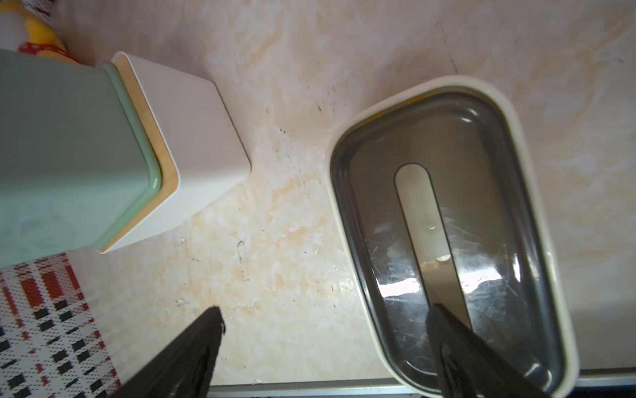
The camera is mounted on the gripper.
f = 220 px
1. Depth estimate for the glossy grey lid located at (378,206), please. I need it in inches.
6.3in
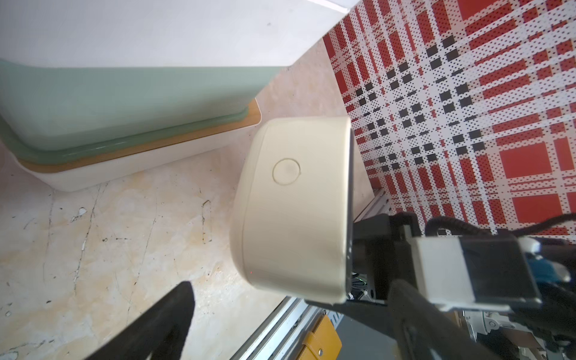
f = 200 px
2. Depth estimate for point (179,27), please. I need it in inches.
3.3in
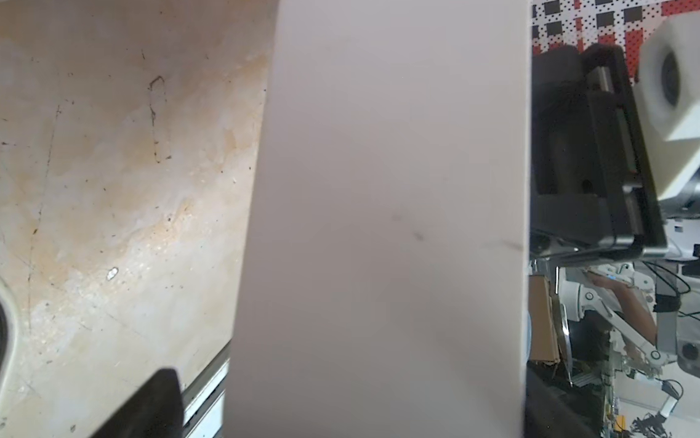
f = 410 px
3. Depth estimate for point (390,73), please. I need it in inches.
3.4in
